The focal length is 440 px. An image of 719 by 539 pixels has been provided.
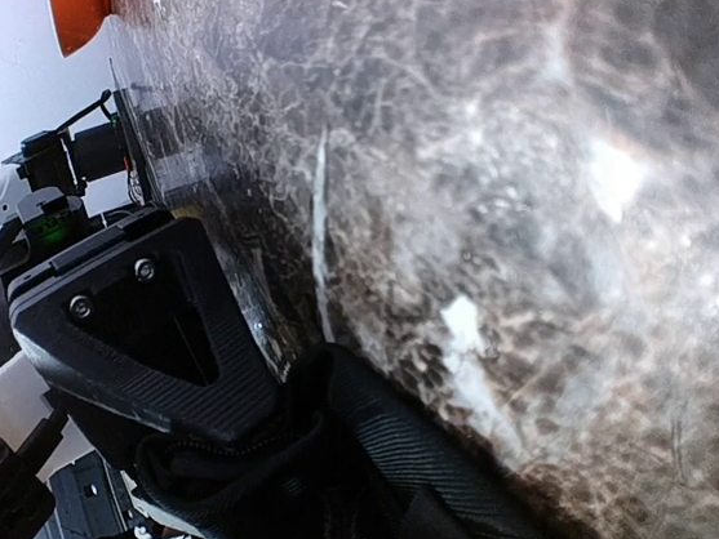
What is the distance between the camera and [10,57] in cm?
45.7

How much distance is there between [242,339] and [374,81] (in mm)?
72

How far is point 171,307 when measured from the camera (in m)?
0.12

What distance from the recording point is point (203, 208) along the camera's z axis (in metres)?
0.17

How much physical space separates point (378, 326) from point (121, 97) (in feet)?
1.72

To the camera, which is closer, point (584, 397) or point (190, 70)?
point (584, 397)

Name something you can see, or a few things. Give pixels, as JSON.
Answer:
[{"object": "tie", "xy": [455, 471]}]

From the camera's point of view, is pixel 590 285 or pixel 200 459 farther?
pixel 200 459

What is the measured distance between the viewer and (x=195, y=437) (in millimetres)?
79

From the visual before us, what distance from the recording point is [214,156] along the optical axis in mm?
118

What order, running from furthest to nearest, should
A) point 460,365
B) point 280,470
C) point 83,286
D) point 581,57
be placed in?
1. point 83,286
2. point 280,470
3. point 460,365
4. point 581,57

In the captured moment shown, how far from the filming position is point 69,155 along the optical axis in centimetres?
40.7

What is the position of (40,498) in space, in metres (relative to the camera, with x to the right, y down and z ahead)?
(-0.116, 0.083, 0.116)

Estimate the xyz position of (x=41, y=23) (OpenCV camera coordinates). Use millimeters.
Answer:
(-455, -365, 458)

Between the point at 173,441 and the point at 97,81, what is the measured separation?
0.71 m

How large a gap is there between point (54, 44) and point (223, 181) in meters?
0.64

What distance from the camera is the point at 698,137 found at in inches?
0.77

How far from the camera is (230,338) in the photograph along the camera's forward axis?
99 millimetres
